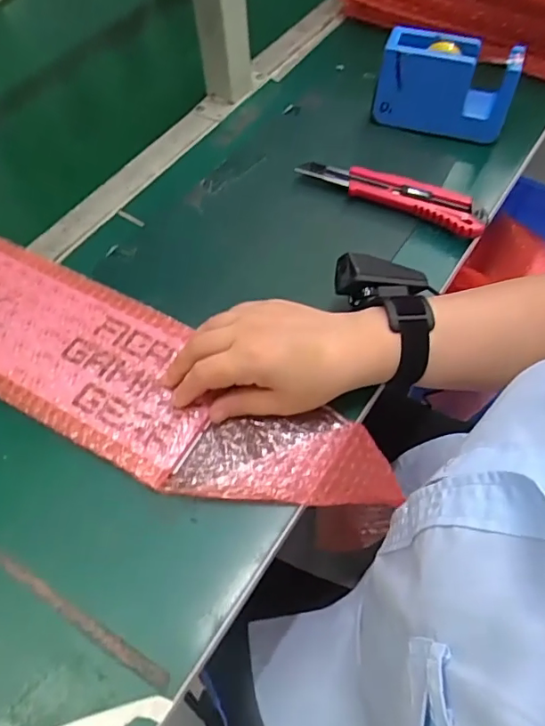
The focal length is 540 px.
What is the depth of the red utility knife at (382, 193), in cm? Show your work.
Edges: (306, 162), (484, 228)
Actual size across the line of sight ≈ 17.9 cm
Size in pixels = √((484 - 306)² + (228 - 162)²) = 190 px
Depth = focal length · actual size / size in pixels = 540 · 17.9 / 190 = 50.9 cm
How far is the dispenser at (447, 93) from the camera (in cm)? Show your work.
Edges: (379, 72), (513, 98)
Actual size across the line of sight ≈ 13.8 cm
Size in pixels = √((513 - 379)² + (98 - 72)²) = 136 px
Depth = focal length · actual size / size in pixels = 540 · 13.8 / 136 = 54.8 cm
